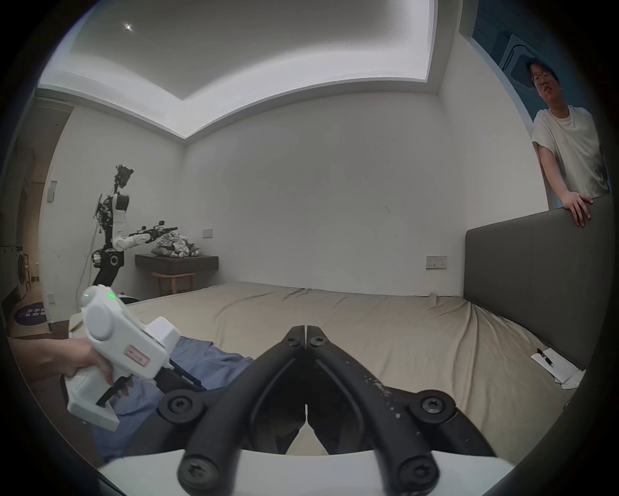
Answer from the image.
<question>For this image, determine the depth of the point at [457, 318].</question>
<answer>68.3 cm.</answer>
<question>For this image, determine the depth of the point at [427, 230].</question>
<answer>117.7 cm.</answer>
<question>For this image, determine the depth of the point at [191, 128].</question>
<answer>181.7 cm.</answer>
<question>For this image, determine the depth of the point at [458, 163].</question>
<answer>106.4 cm.</answer>
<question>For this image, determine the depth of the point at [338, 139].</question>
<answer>138.3 cm.</answer>
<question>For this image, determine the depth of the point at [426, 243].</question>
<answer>118.1 cm.</answer>
